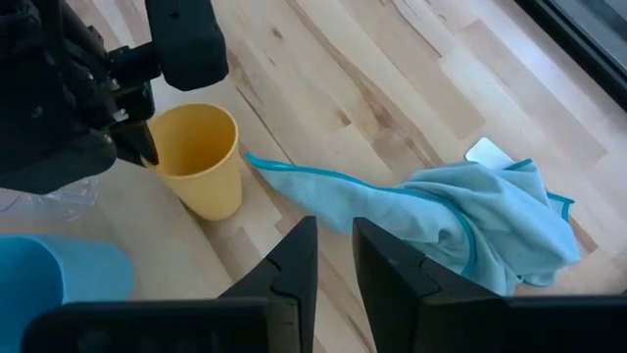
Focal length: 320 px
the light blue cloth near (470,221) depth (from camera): 0.332 metres
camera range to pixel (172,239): 0.323 metres
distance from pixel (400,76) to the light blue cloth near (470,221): 0.192 metres
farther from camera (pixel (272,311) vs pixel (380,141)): Pixel (380,141)
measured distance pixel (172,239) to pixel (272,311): 0.323 metres
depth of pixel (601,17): 0.405 metres
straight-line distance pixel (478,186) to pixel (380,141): 0.118 metres
